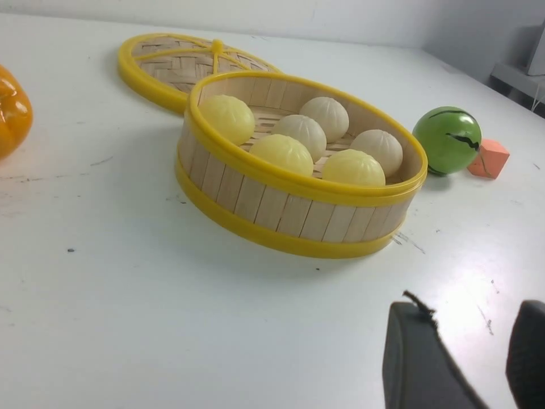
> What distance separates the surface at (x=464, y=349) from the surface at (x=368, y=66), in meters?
Approximately 0.640 meters.
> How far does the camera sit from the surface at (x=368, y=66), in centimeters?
That's 90.3 centimeters.
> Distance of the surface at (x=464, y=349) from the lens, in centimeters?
About 36.5 centimeters.
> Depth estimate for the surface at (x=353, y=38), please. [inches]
The camera is 39.7 inches from the surface at (x=353, y=38).
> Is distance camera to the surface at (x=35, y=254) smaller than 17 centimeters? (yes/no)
no
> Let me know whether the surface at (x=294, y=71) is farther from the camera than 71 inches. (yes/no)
no
